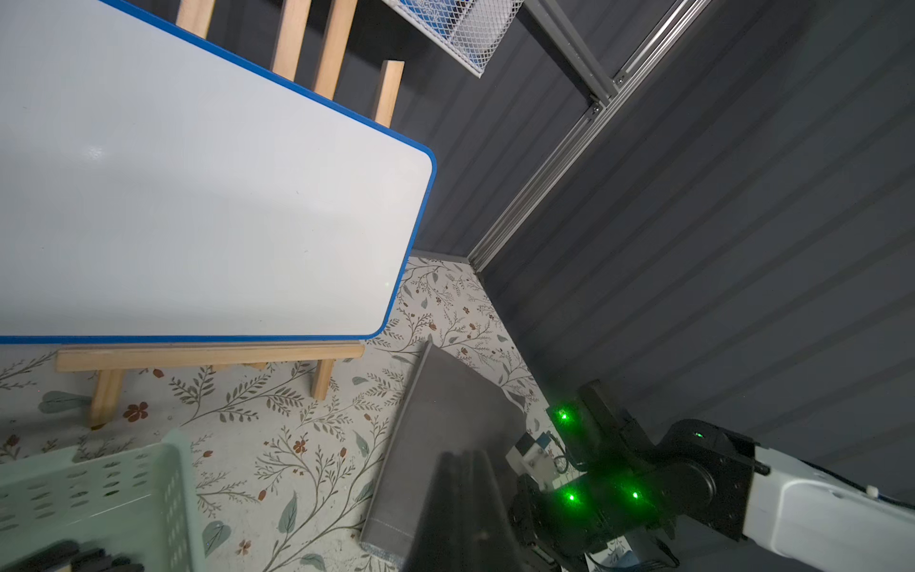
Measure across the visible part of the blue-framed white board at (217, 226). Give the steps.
Actual span ~ 21.2 cm
Opposite edges: (217, 46), (217, 341)
Span in pixels = 341 - 46 = 295 px
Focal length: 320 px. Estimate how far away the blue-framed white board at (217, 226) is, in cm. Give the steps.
Depth = focal length * actual span / span in pixels = 320 * 21.2 / 295 = 23.0 cm
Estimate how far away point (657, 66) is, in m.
0.596
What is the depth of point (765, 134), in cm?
49.1
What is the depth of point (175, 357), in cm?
25.5
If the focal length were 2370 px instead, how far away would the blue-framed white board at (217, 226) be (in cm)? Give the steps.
Depth = focal length * actual span / span in pixels = 2370 * 21.2 / 295 = 170.3 cm
